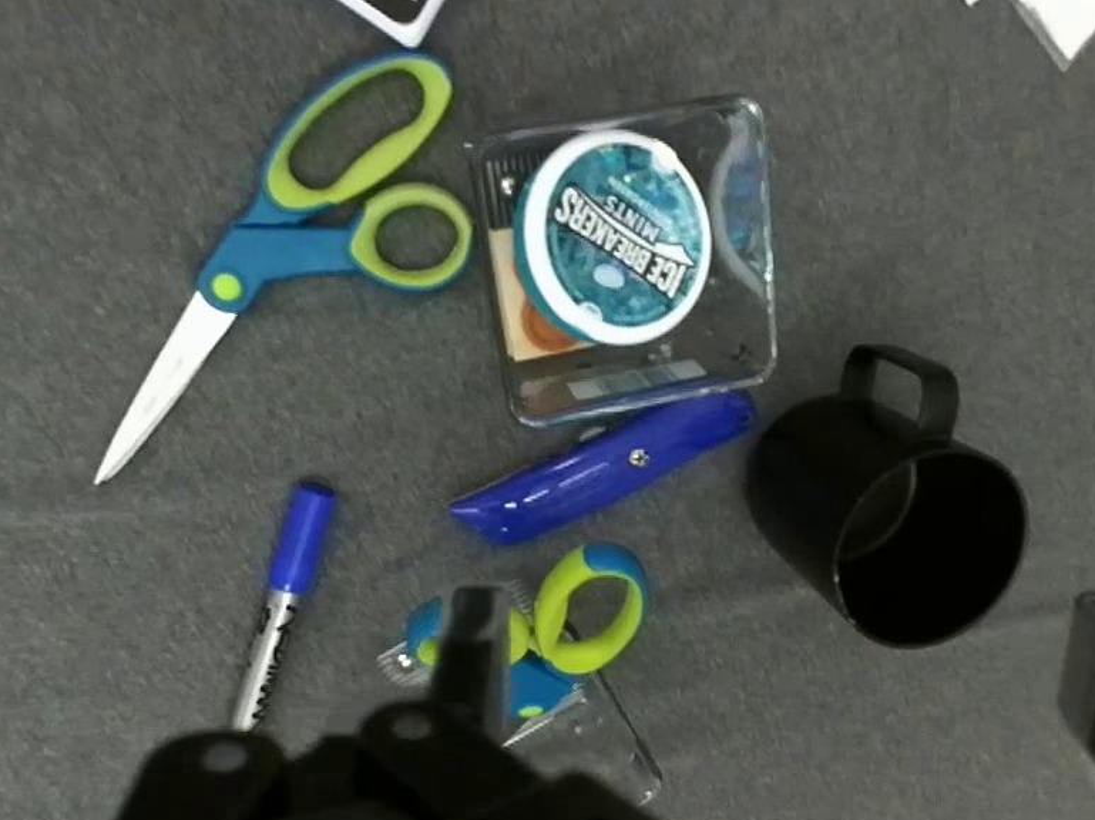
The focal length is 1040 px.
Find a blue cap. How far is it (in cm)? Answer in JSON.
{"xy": [313, 498], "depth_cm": 42.4}
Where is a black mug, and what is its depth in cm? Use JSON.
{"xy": [896, 548], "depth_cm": 46.7}
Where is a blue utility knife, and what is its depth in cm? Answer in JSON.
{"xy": [580, 480], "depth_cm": 45.1}
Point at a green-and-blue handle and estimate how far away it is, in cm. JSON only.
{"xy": [269, 252], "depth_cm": 39.1}
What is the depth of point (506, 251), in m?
0.397
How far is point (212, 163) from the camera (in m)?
0.384
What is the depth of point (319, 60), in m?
0.381
